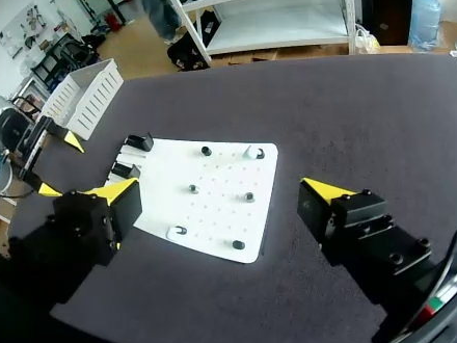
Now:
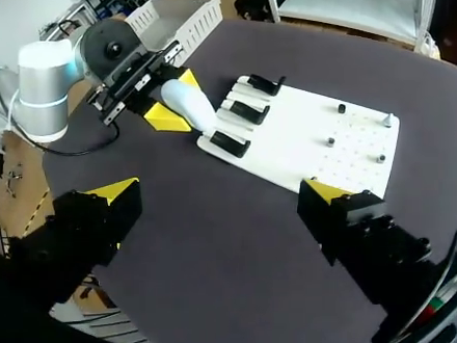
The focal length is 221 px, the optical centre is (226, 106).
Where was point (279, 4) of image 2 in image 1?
[207, 44]
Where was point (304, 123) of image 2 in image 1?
[173, 173]
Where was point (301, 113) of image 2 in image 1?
[170, 164]
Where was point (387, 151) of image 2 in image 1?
[260, 185]
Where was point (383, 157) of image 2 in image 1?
[251, 195]
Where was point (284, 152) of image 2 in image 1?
[156, 204]
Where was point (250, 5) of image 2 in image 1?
[181, 52]
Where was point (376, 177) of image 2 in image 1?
[248, 217]
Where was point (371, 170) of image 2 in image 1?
[241, 212]
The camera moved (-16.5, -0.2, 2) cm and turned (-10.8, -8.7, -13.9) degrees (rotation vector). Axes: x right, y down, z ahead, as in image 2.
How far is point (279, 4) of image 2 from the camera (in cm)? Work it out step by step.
In image 1: (207, 44)
Lens distortion: too large to triangulate
Estimated depth: about 160.7 cm
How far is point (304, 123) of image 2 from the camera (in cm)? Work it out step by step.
In image 1: (173, 173)
Lens distortion: too large to triangulate
Estimated depth: about 31.9 cm
